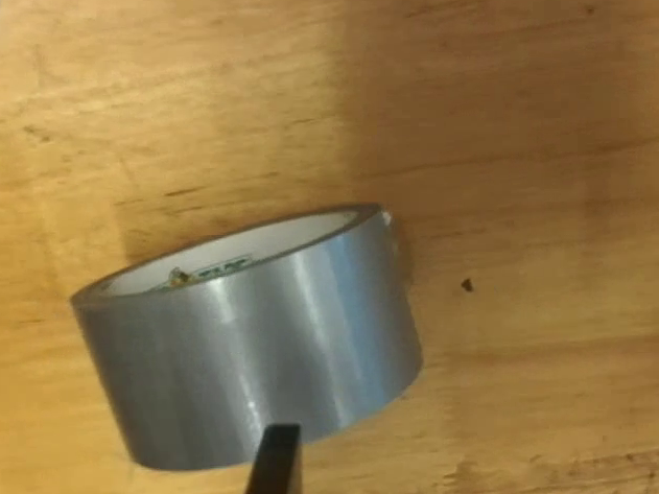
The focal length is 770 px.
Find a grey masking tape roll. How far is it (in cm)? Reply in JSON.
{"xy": [257, 360], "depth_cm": 19.8}
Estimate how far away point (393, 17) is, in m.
0.24
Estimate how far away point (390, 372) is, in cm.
21.7
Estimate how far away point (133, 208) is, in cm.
26.4
